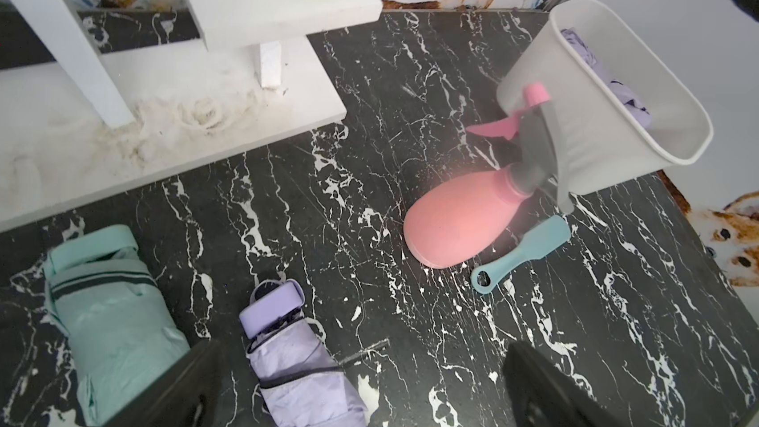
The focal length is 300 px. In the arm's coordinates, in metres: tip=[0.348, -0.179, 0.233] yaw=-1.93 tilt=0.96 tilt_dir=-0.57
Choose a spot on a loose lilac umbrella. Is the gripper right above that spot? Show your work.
Loose lilac umbrella: at (308, 389)
Spot straight below the gripper: (305, 350)
Offset right in the image: about 0.004 m
Offset up in the image: about -0.025 m
Image right, in the arm's axes = (cos(yaw), sin(yaw)) = (cos(-1.93), sin(-1.93)) = (-0.352, -0.936)
Image up, in the arm's axes = (-sin(yaw), cos(yaw)) = (0.936, -0.352)
Move = offset right * image right + offset up * image up = 0.004 * (-0.352, -0.936) + (-0.025) * (0.936, -0.352) = (-0.025, 0.005) m
New position = tip + move = (0.348, -0.179) + (-0.025, 0.005) = (0.323, -0.174) m
Distance to move = sqrt((-0.025)^2 + 0.005^2) = 0.025 m
Lined up (within 0.02 m)? 0.025 >= 0.02, so no
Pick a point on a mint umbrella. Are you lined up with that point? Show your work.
Mint umbrella: at (103, 310)
Spot straight below the gripper: (305, 350)
Offset right in the image: about -0.148 m
Offset up in the image: about 0.024 m
Image right, in the arm's axes = (cos(yaw), sin(yaw)) = (cos(-1.93), sin(-1.93)) = (-0.352, -0.936)
Image up, in the arm's axes = (-sin(yaw), cos(yaw)) = (0.936, -0.352)
Move = offset right * image right + offset up * image up = -0.148 * (-0.352, -0.936) + 0.024 * (0.936, -0.352) = (0.075, 0.130) m
New position = tip + move = (0.348, -0.179) + (0.075, 0.130) = (0.423, -0.049) m
Distance to move = sqrt(0.075^2 + 0.130^2) = 0.150 m
Lined up (within 0.02 m)? 0.150 >= 0.02, so no
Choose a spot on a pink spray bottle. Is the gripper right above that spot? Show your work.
Pink spray bottle: at (460, 213)
Spot straight below the gripper: (305, 350)
Offset right in the image: about 0.125 m
Offset up in the image: about 0.105 m
Image right, in the arm's axes = (cos(yaw), sin(yaw)) = (cos(-1.93), sin(-1.93)) = (-0.352, -0.936)
Image up, in the arm's axes = (-sin(yaw), cos(yaw)) = (0.936, -0.352)
Move = offset right * image right + offset up * image up = 0.125 * (-0.352, -0.936) + 0.105 * (0.936, -0.352) = (0.054, -0.154) m
New position = tip + move = (0.348, -0.179) + (0.054, -0.154) = (0.402, -0.333) m
Distance to move = sqrt(0.054^2 + (-0.154)^2) = 0.163 m
Lined up (within 0.02 m)? 0.163 >= 0.02, so no
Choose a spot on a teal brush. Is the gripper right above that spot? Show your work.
Teal brush: at (525, 251)
Spot straight below the gripper: (305, 350)
Offset right in the image: about 0.272 m
Offset up in the image: about 0.104 m
Image right, in the arm's axes = (cos(yaw), sin(yaw)) = (cos(-1.93), sin(-1.93)) = (-0.352, -0.936)
Image up, in the arm's axes = (-sin(yaw), cos(yaw)) = (0.936, -0.352)
Move = offset right * image right + offset up * image up = 0.272 * (-0.352, -0.936) + 0.104 * (0.936, -0.352) = (0.002, -0.291) m
New position = tip + move = (0.348, -0.179) + (0.002, -0.291) = (0.350, -0.470) m
Distance to move = sqrt(0.002^2 + (-0.291)^2) = 0.291 m
Lined up (within 0.02 m)? 0.291 >= 0.02, so no
